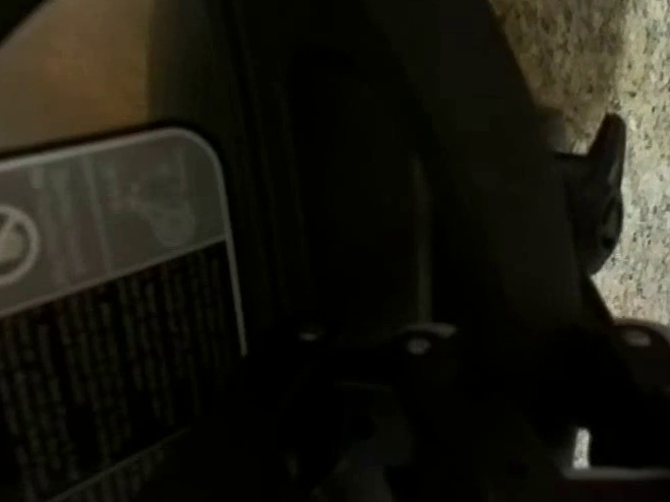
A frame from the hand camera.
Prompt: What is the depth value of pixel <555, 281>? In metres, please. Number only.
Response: 0.128

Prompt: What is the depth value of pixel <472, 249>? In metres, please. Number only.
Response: 0.121

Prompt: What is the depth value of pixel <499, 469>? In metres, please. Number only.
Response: 0.089

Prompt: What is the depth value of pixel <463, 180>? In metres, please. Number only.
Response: 0.118

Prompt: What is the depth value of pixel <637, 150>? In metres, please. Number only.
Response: 0.458

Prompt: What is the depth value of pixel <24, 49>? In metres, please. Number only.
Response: 0.120

